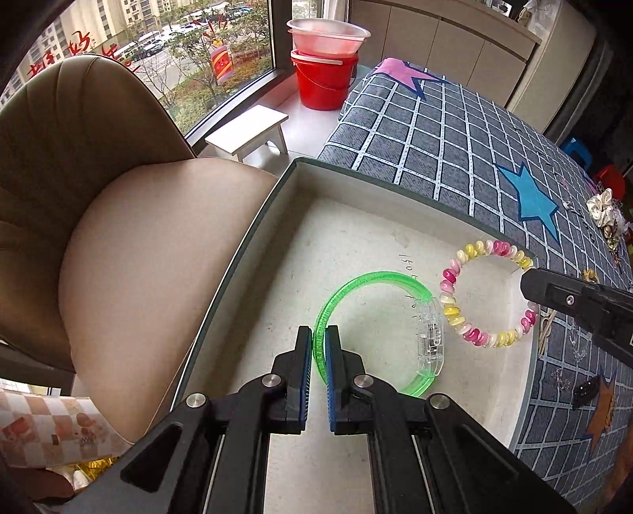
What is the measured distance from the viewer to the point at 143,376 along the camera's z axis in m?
0.234

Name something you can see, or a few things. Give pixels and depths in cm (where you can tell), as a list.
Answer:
- shallow white box (356, 221): 17.8 cm
- green translucent bangle (367, 278)
- tan chair (99, 197)

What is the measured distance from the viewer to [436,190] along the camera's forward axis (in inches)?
7.91

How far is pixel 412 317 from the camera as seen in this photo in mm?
152

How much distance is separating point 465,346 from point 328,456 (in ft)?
0.388

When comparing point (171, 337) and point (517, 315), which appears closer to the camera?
point (517, 315)

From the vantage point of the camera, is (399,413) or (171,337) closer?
(399,413)

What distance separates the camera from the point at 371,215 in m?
0.180

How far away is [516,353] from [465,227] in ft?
0.356

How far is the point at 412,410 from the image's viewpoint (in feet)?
0.213

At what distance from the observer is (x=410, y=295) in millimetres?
157

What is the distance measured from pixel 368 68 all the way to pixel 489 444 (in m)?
1.781

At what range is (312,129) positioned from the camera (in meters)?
1.053

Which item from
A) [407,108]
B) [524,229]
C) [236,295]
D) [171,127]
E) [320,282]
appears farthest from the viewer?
[171,127]

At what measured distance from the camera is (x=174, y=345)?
0.832ft

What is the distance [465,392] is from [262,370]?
0.456ft

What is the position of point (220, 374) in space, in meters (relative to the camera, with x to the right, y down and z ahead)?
(-0.061, 0.063, 0.132)

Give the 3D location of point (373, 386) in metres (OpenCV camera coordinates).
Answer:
(0.018, 0.038, 0.074)
